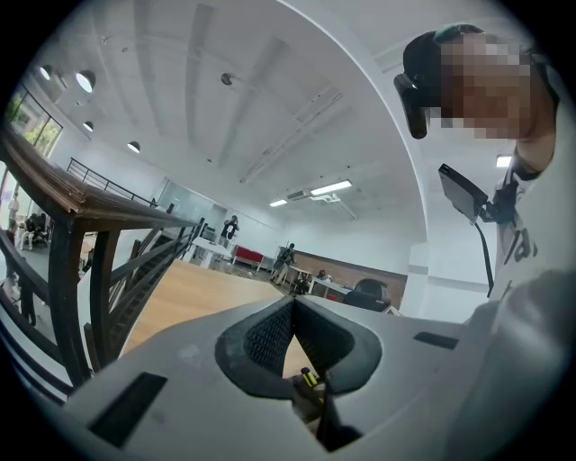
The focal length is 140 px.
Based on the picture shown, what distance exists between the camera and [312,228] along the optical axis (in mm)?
5461

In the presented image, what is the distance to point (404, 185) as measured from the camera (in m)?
2.530

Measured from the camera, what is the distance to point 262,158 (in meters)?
3.713

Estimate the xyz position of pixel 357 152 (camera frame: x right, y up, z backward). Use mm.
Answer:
(1421, 1640, -2494)

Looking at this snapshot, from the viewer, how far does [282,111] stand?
7.364 ft

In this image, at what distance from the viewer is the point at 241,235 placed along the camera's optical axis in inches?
238.98

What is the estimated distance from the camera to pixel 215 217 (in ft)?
20.158

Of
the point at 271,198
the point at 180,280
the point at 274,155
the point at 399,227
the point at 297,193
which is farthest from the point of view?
the point at 271,198

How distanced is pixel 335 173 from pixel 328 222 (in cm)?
196.8

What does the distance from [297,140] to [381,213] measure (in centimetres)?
288.9

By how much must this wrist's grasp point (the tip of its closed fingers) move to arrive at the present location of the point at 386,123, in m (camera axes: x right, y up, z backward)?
(1.623, 1.862, -1.566)

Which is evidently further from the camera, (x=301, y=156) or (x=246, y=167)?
(x=246, y=167)

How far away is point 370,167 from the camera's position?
2646 mm

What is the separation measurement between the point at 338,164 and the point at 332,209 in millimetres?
2120

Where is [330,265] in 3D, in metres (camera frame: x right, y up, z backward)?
(1.280, -1.139, -4.186)

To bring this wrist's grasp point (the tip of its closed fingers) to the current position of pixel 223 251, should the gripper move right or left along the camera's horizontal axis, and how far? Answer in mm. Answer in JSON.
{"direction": "left", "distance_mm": 1125}

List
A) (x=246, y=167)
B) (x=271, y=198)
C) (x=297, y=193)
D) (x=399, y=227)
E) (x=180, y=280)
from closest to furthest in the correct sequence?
(x=180, y=280) < (x=399, y=227) < (x=297, y=193) < (x=246, y=167) < (x=271, y=198)

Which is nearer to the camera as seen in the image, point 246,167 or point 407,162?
point 407,162

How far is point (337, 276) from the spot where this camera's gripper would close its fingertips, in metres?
4.189

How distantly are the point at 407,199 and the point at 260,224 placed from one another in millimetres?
5745

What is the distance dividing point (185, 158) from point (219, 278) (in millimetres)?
6315

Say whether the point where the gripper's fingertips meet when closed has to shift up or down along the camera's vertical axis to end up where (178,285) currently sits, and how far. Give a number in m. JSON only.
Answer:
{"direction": "down", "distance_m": 0.191}

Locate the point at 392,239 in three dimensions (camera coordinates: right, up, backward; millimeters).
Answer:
(2504, -230, -2880)

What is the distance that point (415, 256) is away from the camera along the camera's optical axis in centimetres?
220.4

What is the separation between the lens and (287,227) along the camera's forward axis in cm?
702.8

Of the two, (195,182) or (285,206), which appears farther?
(285,206)

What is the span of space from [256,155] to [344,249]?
3988mm
